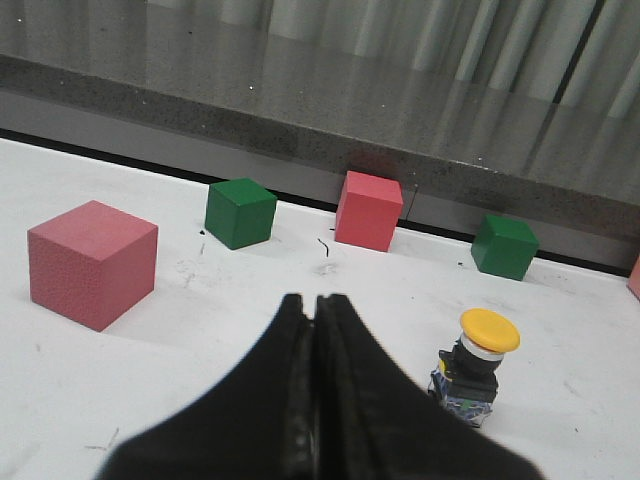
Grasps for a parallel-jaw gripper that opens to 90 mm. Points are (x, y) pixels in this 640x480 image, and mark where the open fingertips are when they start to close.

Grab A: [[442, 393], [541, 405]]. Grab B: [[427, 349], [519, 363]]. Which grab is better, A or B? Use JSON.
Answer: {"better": "B", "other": "slips"}

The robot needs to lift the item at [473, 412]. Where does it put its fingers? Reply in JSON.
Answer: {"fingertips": [[435, 356], [517, 371]]}

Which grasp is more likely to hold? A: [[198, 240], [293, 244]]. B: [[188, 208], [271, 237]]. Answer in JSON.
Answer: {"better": "B", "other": "slips"}

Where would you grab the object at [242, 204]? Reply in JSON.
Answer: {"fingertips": [[193, 216], [281, 220]]}

